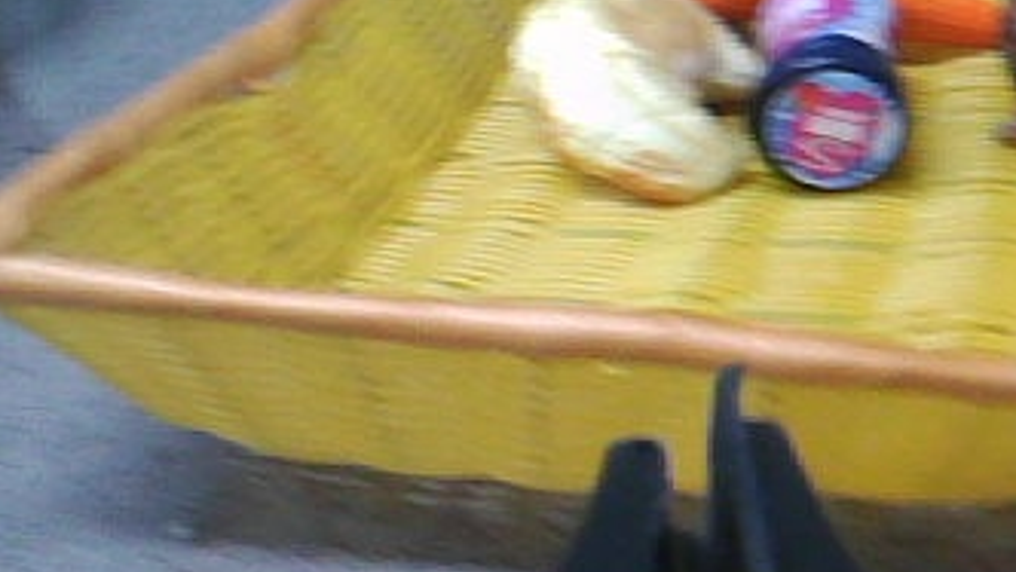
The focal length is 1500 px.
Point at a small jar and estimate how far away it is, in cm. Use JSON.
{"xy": [827, 111], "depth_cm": 45.5}
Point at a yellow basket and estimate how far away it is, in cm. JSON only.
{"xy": [325, 249], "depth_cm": 43.0}
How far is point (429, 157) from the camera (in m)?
0.496
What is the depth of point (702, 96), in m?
0.516
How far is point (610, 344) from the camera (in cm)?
28.2
